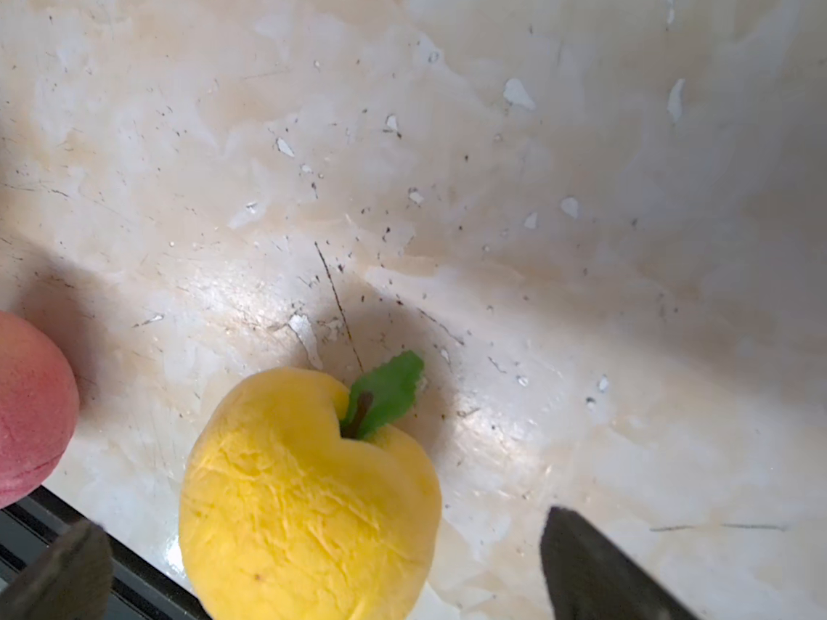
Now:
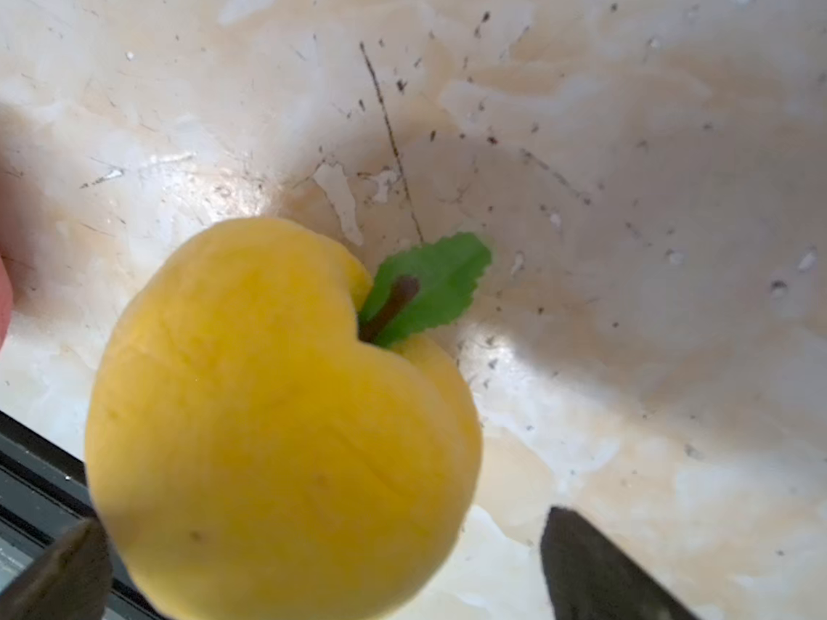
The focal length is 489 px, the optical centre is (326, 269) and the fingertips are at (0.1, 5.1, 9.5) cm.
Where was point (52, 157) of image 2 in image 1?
[116, 306]
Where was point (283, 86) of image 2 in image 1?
[268, 266]
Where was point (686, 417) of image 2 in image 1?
[551, 496]
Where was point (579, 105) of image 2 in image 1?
[448, 283]
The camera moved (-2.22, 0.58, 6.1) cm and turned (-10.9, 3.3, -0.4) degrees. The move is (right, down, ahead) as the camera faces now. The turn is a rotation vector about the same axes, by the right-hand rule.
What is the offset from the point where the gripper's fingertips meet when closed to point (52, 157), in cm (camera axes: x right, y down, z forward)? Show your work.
Same point in image 1: (116, 306)
Lens distortion: small, but non-square pixels can throw off triangulation
Depth ≈ 14.7 cm
Right of the camera ≈ -8.2 cm
Down from the camera ≈ -3.1 cm
From the fingertips = (right, down, depth) − fingertips = (-8.2, -3.1, 14.7) − (0.1, 5.1, 9.5) = (-8.3, -8.2, 5.2) cm
Between the fingers? no
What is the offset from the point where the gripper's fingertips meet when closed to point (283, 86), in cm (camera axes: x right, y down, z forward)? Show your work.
Same point in image 1: (268, 266)
Lens distortion: small, but non-square pixels can throw off triangulation
Depth ≈ 12.1 cm
Right of the camera ≈ -1.0 cm
Down from the camera ≈ -4.2 cm
From the fingertips = (right, down, depth) − fingertips = (-1.0, -4.2, 12.1) − (0.1, 5.1, 9.5) = (-1.1, -9.3, 2.6) cm
Between the fingers? no
